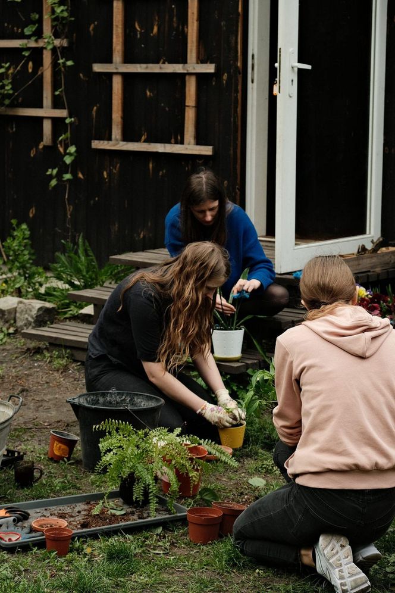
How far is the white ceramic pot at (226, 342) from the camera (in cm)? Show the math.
Edges: (228, 330), (228, 361)
Real size ≈ 18.9 cm
Size in the image = 361 - 330 = 31 px
Focal length ≈ 1300 px
Depth = focal length × real size / size in the image = 1300 × 18.9 / 31 = 792.6 cm
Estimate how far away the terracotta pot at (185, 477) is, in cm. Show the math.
Edges: (195, 444), (181, 497)
Real size ≈ 24.3 cm
Size in the image = √((195 - 181)² + (497 - 444)²) = 55 px
Depth = focal length × real size / size in the image = 1300 × 24.3 / 55 = 574.4 cm
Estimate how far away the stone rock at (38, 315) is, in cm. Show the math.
Edges: (15, 315), (55, 315)
Real size ≈ 33.2 cm
Size in the image = 55 - 15 = 40 px
Depth = focal length × real size / size in the image = 1300 × 33.2 / 40 = 1079.0 cm
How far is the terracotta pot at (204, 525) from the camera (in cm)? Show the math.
Edges: (204, 506), (204, 544)
Real size ≈ 15.0 cm
Size in the image = 544 - 506 = 38 px
Depth = focal length × real size / size in the image = 1300 × 15.0 / 38 = 513.2 cm
